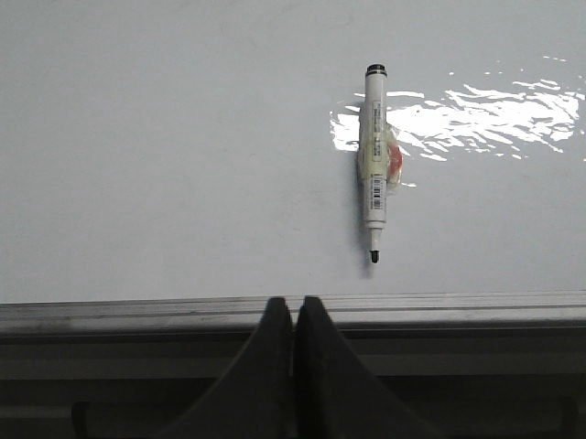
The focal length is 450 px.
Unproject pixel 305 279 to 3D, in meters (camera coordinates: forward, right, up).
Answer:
(0.294, 0.008, -0.051)

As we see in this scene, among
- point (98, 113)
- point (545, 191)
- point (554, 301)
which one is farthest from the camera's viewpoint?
point (98, 113)

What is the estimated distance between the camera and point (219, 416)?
0.065 m

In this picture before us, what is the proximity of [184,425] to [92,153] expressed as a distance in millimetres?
305

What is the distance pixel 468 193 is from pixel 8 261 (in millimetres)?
314

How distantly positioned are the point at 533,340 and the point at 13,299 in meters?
0.331

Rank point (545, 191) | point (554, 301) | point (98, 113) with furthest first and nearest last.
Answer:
point (98, 113) > point (545, 191) > point (554, 301)

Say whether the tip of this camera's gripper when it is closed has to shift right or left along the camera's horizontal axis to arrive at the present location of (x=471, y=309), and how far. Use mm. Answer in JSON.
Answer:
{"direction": "right", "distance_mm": 110}

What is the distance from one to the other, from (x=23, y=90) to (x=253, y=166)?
0.191m

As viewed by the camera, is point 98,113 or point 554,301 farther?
point 98,113

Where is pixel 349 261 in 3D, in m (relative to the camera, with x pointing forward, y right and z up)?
(0.297, 0.037, -0.039)

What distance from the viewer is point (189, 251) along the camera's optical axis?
30.3 centimetres

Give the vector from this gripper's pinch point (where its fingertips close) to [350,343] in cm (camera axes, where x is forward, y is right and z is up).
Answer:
(16.6, 3.6, -5.6)

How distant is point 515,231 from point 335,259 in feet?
0.393

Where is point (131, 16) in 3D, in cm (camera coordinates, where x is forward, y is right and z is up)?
(36.9, -13.2, 15.0)

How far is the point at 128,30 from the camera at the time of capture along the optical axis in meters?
0.365

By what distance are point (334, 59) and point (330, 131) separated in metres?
0.061

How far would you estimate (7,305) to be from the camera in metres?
0.295

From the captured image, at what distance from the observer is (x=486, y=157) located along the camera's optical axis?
0.318 meters

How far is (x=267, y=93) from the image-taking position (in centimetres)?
34.1

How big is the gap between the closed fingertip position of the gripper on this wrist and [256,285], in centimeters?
18.0

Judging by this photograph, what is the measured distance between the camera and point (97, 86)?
349 mm

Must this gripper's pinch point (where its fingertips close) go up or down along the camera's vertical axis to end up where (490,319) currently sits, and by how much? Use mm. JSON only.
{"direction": "down", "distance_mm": 39}

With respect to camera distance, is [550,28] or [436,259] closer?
[436,259]

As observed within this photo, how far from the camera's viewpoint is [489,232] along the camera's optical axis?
300 millimetres

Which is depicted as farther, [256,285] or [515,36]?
[515,36]

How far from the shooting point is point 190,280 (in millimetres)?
296
